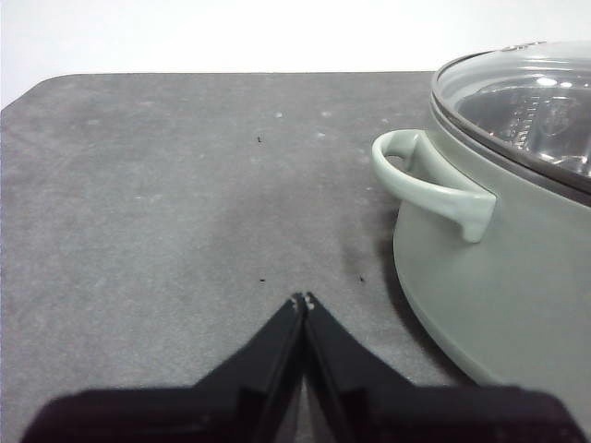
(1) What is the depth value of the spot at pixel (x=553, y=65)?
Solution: Roughly 28.8 centimeters.
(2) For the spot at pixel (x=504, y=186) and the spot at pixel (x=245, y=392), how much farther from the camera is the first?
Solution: Roughly 10.9 centimeters.
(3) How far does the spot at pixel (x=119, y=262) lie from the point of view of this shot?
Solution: Roughly 31.0 centimeters.
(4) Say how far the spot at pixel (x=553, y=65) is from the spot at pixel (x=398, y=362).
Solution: Roughly 22.6 centimeters.
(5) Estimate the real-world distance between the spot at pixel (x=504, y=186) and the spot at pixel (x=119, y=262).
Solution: Roughly 26.1 centimeters.
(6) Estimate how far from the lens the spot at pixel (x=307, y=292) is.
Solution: Roughly 29.0 centimeters.
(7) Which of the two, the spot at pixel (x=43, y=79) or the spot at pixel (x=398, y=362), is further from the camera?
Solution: The spot at pixel (x=43, y=79).
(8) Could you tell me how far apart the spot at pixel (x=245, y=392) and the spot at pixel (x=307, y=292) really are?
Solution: Roughly 23.1 centimeters.
